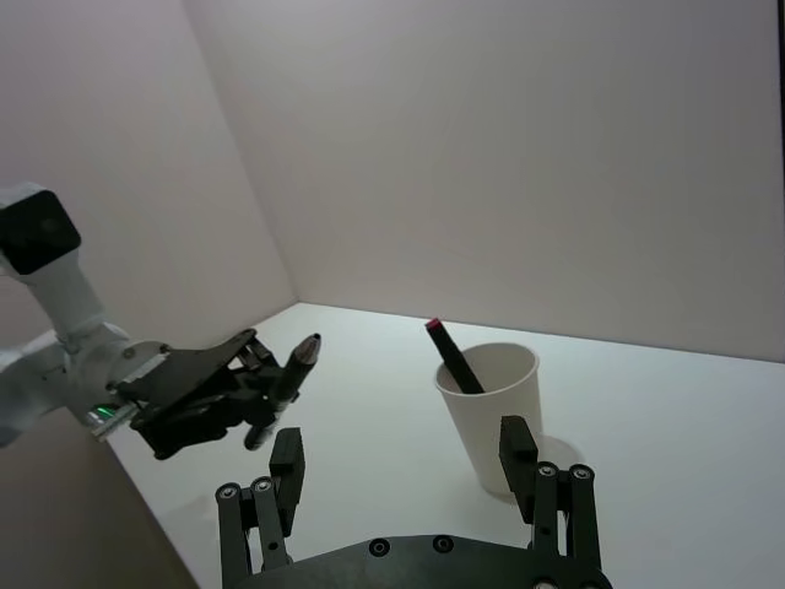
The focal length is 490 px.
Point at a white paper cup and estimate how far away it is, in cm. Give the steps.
Location: (505, 367)
Endpoints: (461, 434), (539, 399)
Size in the image = √((539 - 461)² + (434 - 399)²) = 85 px
Actual size ≈ 7.0 cm
Depth = focal length · actual size / size in the image = 490 · 7.0 / 85 = 40.4 cm
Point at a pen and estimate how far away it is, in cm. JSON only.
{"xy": [454, 358], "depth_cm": 41.5}
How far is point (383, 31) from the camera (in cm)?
63.5
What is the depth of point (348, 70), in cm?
70.9
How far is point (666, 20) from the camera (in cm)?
41.4
